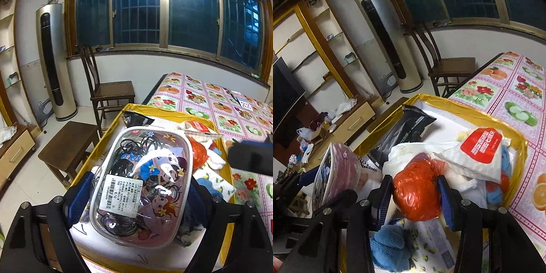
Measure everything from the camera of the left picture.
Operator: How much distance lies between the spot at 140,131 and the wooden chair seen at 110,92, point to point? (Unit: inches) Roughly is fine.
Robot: 46 in
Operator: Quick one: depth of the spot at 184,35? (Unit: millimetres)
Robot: 1052 mm
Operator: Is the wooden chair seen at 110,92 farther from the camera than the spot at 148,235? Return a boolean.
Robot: true
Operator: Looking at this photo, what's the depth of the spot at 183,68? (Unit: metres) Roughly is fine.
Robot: 1.20 m
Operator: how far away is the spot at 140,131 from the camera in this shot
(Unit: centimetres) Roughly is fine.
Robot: 11 cm
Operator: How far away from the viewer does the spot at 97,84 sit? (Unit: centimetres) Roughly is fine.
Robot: 124 cm
